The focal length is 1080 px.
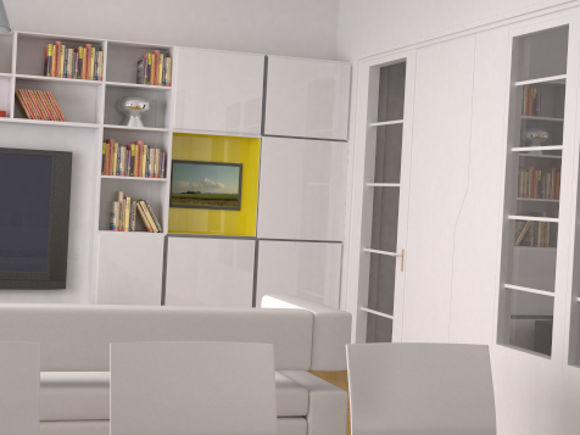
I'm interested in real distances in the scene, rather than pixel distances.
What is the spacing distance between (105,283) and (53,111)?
1365 mm

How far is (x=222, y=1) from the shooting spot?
350 inches

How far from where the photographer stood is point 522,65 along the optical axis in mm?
6416

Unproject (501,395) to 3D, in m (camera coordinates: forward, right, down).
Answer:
(6.40, 1.25, 1.05)

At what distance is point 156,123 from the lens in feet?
28.4

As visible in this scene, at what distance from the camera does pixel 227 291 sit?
859 centimetres

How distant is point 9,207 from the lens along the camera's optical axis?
824 centimetres

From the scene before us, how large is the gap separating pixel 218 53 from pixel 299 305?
3910mm

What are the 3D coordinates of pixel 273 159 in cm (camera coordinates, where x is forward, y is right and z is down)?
(867, -13, -47)

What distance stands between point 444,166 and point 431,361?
159 inches

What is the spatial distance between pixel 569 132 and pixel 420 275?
77.4 inches

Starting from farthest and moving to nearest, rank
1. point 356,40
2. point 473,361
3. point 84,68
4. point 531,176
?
1. point 356,40
2. point 84,68
3. point 531,176
4. point 473,361

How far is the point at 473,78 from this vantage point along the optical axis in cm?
689

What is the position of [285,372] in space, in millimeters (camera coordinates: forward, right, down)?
(5255, -21, 752)

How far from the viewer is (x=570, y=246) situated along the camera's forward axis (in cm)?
578

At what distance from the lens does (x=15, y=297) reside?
8.36m

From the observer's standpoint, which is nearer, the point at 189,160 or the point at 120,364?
the point at 120,364

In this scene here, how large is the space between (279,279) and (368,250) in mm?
785

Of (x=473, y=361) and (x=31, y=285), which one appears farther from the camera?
(x=31, y=285)

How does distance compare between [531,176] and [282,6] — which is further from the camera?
[282,6]

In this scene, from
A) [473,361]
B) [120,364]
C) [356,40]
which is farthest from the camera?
[356,40]

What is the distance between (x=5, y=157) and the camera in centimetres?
822

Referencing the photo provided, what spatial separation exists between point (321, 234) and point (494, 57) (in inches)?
104
